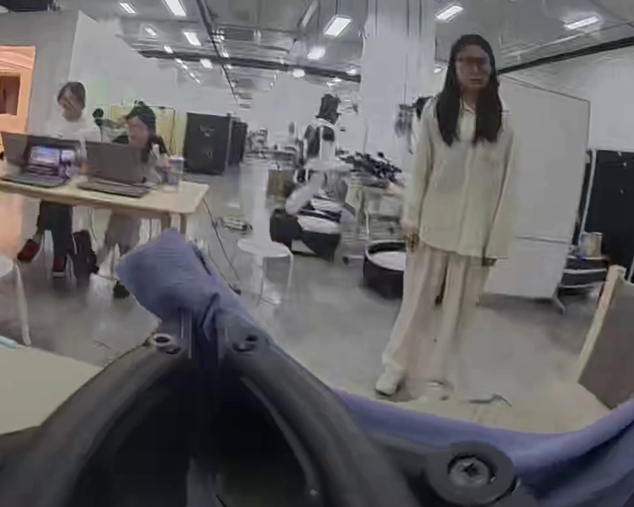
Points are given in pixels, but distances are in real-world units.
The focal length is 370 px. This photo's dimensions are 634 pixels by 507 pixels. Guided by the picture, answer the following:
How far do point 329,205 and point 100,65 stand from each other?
533.4cm

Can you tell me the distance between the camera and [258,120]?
7017 millimetres

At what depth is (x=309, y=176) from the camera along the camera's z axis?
11.717 ft

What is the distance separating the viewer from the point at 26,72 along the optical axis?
4.568 m

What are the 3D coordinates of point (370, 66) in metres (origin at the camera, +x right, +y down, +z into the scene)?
(0.946, -2.747, 5.212)

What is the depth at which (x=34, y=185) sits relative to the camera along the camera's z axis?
4.196ft

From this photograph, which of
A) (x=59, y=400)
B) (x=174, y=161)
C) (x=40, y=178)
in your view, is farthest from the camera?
(x=174, y=161)

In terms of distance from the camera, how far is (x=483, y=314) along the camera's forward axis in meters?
2.873

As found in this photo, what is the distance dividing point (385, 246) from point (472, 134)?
5.828 feet

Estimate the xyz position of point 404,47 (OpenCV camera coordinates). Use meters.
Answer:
(1.520, -3.000, 5.108)

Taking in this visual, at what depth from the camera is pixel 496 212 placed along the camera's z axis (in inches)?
55.54

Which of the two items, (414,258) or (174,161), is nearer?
(414,258)

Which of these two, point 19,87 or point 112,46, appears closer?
point 19,87

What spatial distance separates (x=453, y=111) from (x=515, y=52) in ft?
23.739

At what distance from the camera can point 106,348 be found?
61.41 inches

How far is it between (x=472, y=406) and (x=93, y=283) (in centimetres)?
216.6

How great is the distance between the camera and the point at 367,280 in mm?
3089

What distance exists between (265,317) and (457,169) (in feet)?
4.686

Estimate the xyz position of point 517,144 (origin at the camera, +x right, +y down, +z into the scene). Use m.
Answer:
(0.844, -0.379, 1.383)

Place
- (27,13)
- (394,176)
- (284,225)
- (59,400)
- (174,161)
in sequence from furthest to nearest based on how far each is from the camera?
(27,13) > (284,225) > (394,176) > (174,161) > (59,400)

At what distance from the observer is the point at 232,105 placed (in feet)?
23.467

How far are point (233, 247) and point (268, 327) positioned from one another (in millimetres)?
1324

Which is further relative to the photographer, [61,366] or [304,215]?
[304,215]
